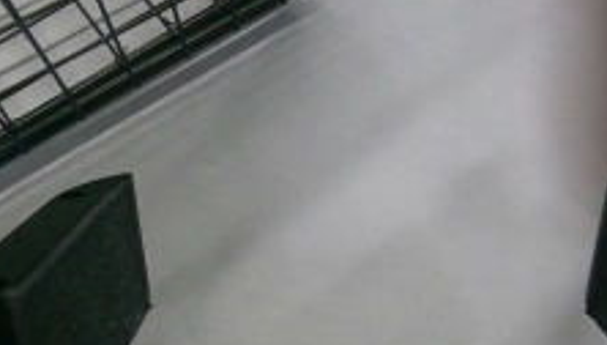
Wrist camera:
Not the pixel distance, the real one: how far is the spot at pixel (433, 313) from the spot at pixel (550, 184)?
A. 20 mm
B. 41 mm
B

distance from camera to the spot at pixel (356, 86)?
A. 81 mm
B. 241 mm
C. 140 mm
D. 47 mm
C

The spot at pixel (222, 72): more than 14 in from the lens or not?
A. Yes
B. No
B

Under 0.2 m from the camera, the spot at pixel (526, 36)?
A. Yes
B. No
A

